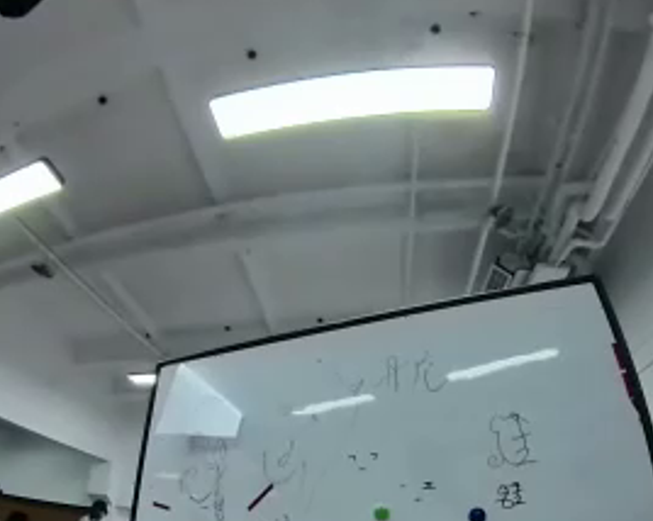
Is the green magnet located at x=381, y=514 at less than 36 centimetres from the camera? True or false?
false

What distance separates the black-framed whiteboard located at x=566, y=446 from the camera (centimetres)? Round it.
52 centimetres

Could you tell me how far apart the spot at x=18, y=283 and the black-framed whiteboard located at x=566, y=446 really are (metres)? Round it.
4.49 metres

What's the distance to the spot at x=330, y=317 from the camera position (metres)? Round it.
3.84 metres

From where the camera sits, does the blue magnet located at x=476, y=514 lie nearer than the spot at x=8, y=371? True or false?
true

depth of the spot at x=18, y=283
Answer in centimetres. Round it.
319 centimetres

